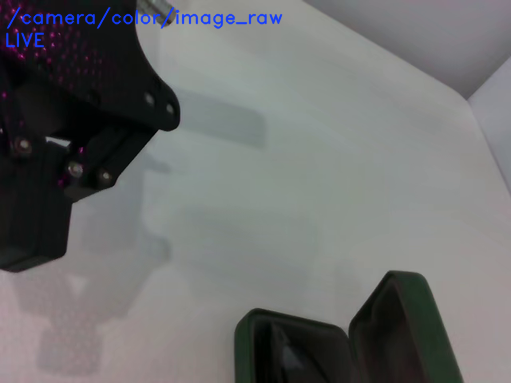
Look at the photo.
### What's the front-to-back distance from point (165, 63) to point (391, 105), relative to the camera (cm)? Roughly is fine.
19 centimeters

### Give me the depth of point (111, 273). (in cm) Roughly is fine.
25 centimeters

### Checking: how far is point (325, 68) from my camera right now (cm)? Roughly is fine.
53 centimeters

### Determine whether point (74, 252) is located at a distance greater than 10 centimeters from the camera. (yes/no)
yes

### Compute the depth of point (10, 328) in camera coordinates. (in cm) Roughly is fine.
21 centimeters

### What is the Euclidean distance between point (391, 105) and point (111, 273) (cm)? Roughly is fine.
42 centimeters

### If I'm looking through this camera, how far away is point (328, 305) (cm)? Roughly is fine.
31 centimeters

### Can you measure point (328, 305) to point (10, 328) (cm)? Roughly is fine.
18 centimeters

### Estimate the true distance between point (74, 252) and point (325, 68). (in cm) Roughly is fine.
37 centimeters

